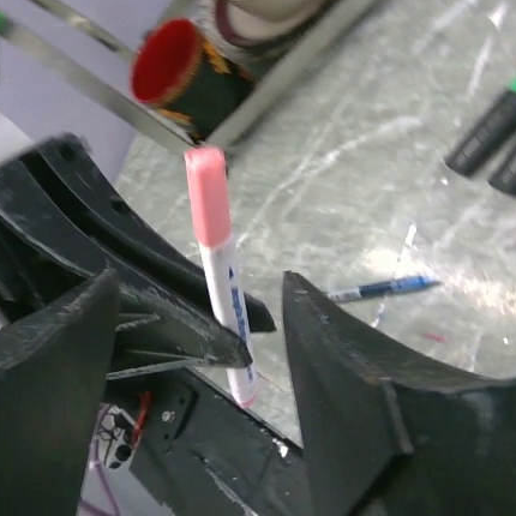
To slide the blue ballpoint to the nearest side edge of the photo, which way should it move, left or right?
right
If the blue ballpoint were dragged vertically to the bottom of the photo, would the bottom-left quarter contain it?
no
